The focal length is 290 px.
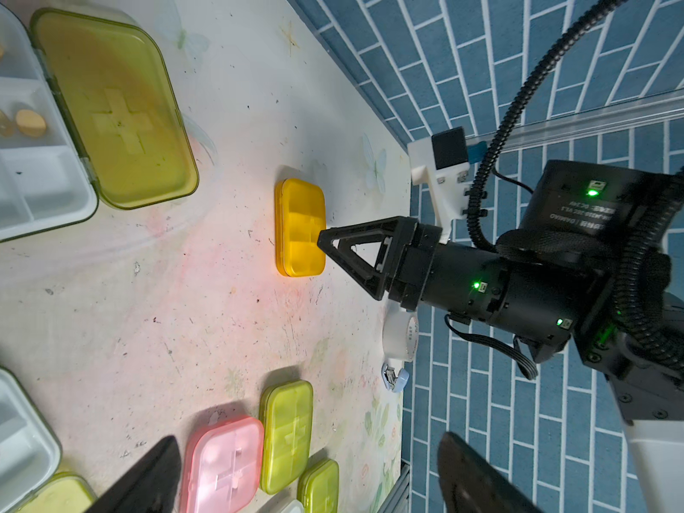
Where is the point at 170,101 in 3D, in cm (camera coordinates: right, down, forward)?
(-12.6, -10.6, 20.2)

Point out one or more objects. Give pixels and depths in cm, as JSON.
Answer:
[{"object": "yellow-green lid", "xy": [116, 111], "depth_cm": 17.3}]

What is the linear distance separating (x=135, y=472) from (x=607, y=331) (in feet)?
0.83

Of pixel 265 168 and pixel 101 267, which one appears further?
pixel 265 168

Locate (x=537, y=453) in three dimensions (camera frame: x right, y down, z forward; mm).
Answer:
(396, 380, 619)

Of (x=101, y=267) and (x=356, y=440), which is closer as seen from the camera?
(x=101, y=267)

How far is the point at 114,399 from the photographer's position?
165 mm

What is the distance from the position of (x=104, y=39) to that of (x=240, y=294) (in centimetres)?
19.0

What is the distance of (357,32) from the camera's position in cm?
41.5

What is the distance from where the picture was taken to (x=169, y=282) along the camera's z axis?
0.20 m

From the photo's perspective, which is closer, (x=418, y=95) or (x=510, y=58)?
(x=510, y=58)

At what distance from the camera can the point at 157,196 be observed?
0.19 m

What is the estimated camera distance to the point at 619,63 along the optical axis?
1.636ft

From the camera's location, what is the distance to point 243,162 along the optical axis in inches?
10.43

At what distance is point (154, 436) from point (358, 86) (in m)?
0.53

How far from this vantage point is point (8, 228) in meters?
0.12

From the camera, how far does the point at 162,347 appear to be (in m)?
0.19

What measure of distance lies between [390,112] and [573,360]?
579 millimetres
